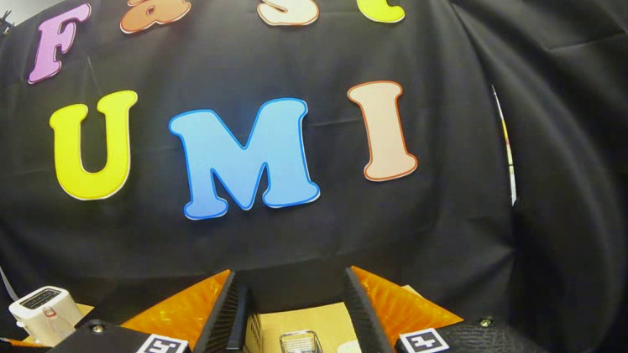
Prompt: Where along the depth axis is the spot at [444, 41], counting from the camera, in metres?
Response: 0.635

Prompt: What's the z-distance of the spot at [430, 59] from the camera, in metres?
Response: 0.659

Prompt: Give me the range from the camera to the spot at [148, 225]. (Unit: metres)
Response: 0.565

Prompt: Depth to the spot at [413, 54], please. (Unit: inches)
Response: 25.9

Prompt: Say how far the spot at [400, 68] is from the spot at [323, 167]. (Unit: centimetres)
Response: 38.0

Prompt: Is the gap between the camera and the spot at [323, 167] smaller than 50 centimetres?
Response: no

